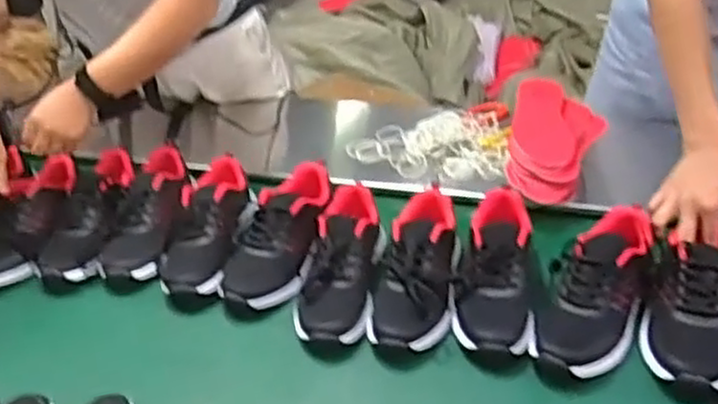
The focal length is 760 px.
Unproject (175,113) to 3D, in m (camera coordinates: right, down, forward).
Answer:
(-0.330, -0.159, 1.365)

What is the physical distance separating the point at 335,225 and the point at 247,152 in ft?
1.251

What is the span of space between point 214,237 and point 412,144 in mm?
366

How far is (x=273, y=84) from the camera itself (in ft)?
4.569

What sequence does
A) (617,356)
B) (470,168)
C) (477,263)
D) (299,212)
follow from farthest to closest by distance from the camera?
1. (470,168)
2. (299,212)
3. (477,263)
4. (617,356)

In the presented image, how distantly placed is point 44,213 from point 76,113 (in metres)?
0.162

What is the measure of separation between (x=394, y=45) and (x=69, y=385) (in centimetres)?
135.8

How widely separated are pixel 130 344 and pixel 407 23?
1.466 metres

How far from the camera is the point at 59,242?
3.536 feet

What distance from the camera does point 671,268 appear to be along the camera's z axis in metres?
0.879

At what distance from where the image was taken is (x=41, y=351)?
1096 millimetres

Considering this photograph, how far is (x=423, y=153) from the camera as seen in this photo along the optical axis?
1.201 metres

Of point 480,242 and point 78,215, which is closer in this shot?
point 480,242

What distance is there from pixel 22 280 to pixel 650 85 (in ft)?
3.265

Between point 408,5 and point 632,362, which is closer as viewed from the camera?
point 632,362

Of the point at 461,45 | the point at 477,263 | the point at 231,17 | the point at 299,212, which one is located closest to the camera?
the point at 477,263

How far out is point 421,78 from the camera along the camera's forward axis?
2182 mm

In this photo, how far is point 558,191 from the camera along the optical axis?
1.066 m

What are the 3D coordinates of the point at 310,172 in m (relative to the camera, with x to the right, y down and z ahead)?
(-0.070, -0.043, 1.103)

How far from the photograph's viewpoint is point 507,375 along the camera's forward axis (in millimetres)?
875

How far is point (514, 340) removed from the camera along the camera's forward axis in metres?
0.875

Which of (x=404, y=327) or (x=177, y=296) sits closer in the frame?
(x=404, y=327)

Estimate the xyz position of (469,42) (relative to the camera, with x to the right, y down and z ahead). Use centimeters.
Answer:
(32.3, -46.6, 221.4)
